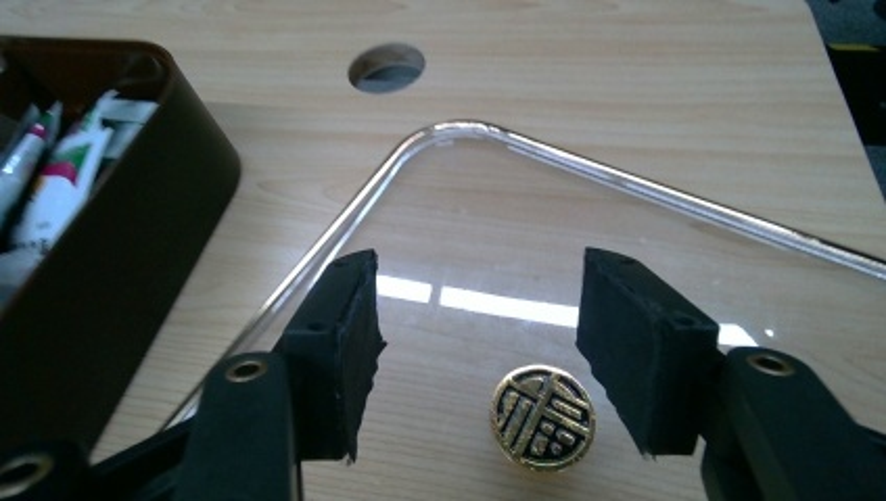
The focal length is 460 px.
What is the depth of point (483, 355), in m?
0.185
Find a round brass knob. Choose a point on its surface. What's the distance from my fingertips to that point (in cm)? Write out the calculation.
Where the fingertips would meet: pixel (478, 276), depth ≈ 11.2 cm
Round brass knob: pixel (542, 414), depth ≈ 14.8 cm
Ahead = object depth - fingertip depth = 14.8 - 11.2 = 3.6 cm
Right of the fingertips ≈ 2.4 cm
Down from the fingertips ≈ 4.7 cm
Distance = √(ahead² + right² + down²) = √(3.6² + 2.4² + 4.7²) = 6.4 cm
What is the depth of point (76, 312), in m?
0.167
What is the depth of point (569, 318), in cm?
19.0
